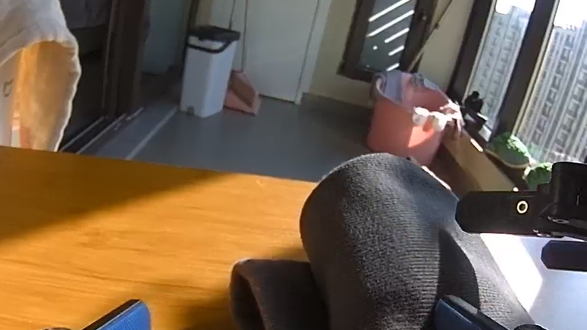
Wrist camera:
Tell me how long the white bin is, end to end. [feet] Digits only. Answer: 1.4
